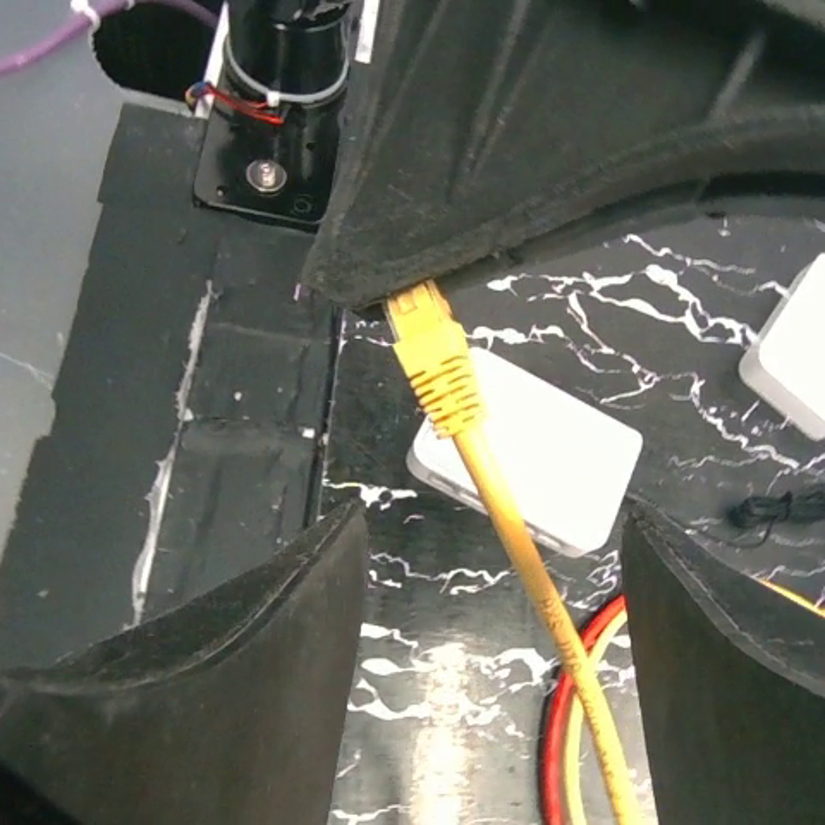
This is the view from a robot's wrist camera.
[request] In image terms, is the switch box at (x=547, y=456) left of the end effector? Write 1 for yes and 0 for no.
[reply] 0
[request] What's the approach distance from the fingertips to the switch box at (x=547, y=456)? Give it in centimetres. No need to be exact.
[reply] Around 14 cm forward.
